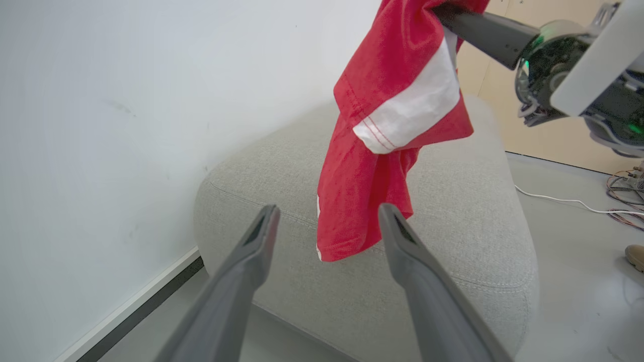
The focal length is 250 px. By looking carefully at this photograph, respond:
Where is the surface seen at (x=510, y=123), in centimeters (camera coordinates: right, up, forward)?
(101.8, 36.6, 130.5)

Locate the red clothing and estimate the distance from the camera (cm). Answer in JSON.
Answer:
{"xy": [397, 101], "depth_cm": 17.9}

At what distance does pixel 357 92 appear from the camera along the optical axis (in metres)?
0.19

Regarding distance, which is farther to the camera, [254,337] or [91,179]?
[254,337]

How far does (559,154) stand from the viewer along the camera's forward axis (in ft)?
4.21

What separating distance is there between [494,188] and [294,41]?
2.249 ft

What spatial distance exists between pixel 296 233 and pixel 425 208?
183 mm

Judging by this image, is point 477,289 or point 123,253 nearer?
point 477,289

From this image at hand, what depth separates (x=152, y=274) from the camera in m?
0.54

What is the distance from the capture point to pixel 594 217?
0.91 meters

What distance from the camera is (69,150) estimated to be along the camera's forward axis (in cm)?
34.6

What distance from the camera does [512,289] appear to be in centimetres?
28.5

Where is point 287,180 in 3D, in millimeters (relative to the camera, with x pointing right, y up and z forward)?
(-56, 17, 396)

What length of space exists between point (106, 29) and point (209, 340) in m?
0.49

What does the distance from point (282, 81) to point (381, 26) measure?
65.2cm

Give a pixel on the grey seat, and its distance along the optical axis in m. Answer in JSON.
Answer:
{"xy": [468, 221], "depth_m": 0.328}

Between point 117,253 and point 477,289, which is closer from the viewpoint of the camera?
point 477,289

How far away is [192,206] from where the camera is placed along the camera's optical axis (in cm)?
58.4

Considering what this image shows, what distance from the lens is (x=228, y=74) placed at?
57.0 centimetres

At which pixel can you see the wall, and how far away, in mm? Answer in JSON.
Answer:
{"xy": [125, 101], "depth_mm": 396}
